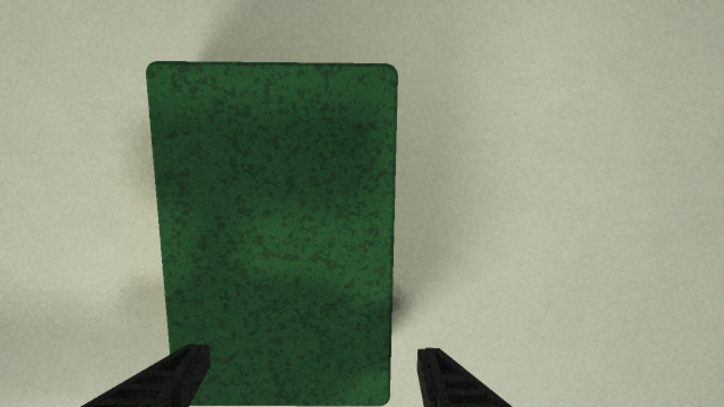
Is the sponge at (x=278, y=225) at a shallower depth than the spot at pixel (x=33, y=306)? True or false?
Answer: true
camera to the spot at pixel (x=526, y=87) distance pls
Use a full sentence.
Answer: Measured from the camera, the spot at pixel (x=526, y=87) is 17.5 cm away.
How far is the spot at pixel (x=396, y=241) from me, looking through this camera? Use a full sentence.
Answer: Measured from the camera, the spot at pixel (x=396, y=241) is 18.7 cm away.
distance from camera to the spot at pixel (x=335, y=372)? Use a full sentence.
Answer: The distance from the camera to the spot at pixel (x=335, y=372) comes out to 15.7 cm.
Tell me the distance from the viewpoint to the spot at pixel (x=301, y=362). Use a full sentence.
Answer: Measured from the camera, the spot at pixel (x=301, y=362) is 15.6 cm away.
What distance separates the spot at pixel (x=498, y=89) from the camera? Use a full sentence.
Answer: The camera sees the spot at pixel (x=498, y=89) at a depth of 17.5 cm.
